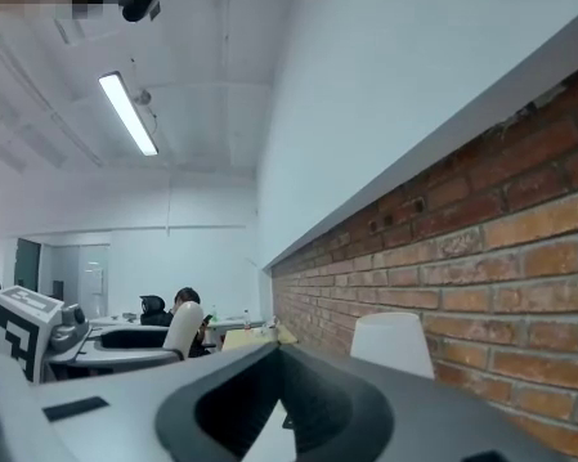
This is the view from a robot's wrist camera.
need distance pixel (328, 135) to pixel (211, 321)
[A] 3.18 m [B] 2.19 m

[B] 2.19 m

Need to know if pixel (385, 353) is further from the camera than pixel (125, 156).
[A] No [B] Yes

[A] No

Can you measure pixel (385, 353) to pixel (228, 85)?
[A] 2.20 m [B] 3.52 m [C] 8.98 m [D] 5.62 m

[A] 2.20 m

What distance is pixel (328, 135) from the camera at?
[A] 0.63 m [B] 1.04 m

[A] 0.63 m

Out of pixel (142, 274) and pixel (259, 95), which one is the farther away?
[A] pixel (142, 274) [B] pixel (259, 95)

[A] pixel (142, 274)

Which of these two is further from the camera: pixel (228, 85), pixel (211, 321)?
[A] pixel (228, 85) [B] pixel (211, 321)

[B] pixel (211, 321)

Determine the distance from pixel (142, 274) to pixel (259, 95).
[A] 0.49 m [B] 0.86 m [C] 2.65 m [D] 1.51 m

[C] 2.65 m

